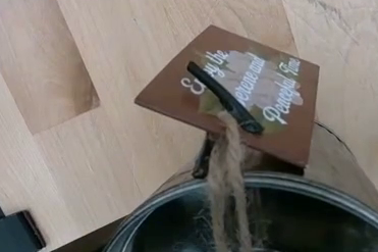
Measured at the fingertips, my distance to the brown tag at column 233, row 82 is 0.048 metres.
